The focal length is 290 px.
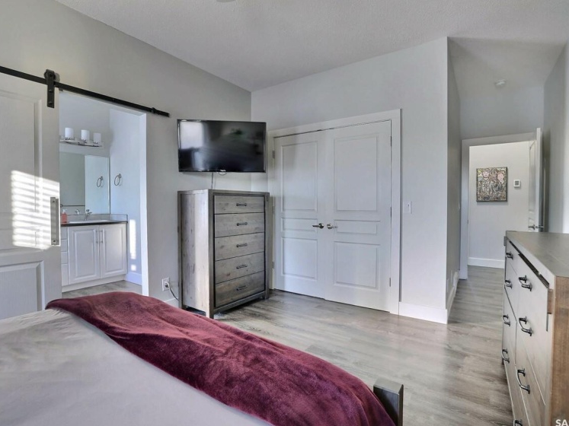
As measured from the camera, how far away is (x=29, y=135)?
2.10 m

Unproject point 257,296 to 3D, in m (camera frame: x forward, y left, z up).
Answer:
(3.45, 0.31, -0.97)

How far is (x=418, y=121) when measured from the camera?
9.38 ft

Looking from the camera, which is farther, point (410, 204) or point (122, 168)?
point (122, 168)

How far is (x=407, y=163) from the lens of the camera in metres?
2.93

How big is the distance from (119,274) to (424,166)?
426cm

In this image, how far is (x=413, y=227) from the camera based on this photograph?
289cm

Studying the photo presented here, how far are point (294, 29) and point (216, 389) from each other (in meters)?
2.78

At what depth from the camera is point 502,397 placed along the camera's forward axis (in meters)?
1.64

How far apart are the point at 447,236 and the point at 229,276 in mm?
2202

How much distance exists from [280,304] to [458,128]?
3.19 m

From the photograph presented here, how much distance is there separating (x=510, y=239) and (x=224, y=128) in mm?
2741

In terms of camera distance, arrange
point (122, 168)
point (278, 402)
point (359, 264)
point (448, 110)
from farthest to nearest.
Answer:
point (122, 168) > point (359, 264) > point (448, 110) > point (278, 402)

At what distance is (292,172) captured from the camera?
12.3 feet

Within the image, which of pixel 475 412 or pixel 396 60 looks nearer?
pixel 475 412

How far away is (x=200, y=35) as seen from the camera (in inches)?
107

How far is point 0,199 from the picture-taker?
6.52ft

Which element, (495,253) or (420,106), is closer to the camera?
(420,106)

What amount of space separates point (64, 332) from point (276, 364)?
2.81ft

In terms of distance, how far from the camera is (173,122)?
316 cm

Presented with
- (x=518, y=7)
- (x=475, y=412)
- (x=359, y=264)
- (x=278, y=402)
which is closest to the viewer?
(x=278, y=402)

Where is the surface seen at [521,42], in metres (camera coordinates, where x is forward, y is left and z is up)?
(2.72, -2.25, 1.61)

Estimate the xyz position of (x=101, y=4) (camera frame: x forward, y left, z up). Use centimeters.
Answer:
(233, 141, 161)
